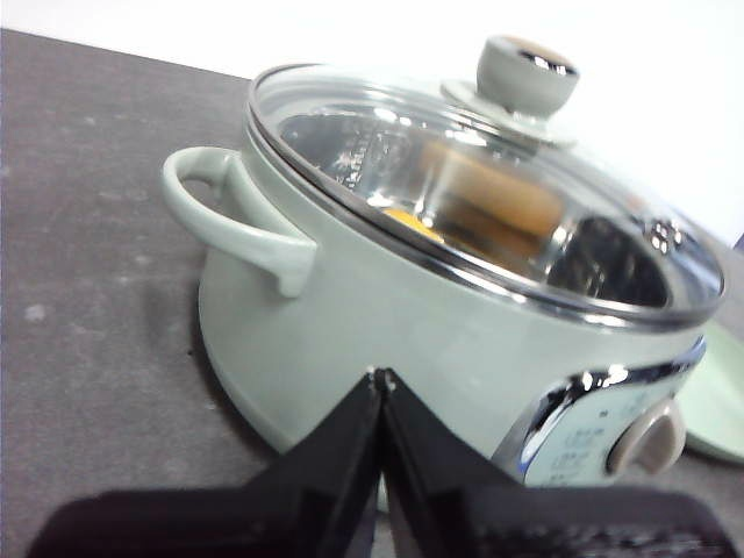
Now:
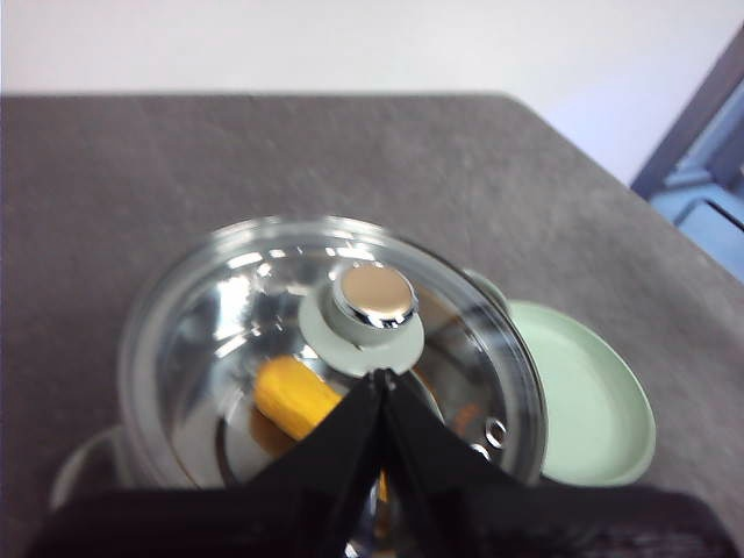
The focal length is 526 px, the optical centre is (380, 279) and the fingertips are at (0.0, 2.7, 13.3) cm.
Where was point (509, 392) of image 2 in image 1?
[676, 283]
